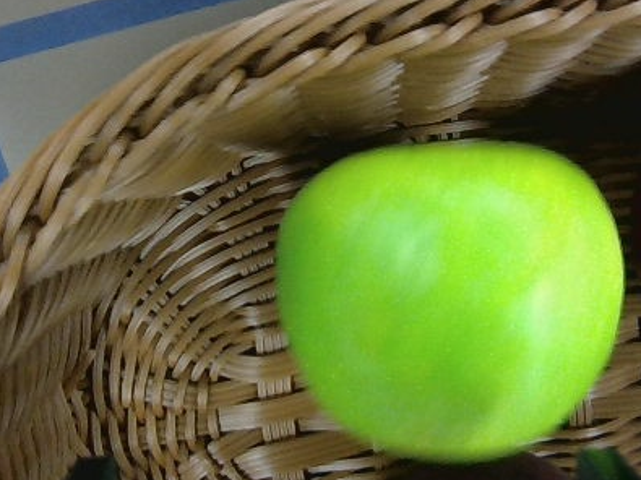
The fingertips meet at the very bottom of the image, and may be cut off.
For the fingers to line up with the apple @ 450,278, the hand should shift 26 mm right.
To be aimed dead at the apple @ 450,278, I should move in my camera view up.
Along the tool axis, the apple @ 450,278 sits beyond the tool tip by 16 mm.
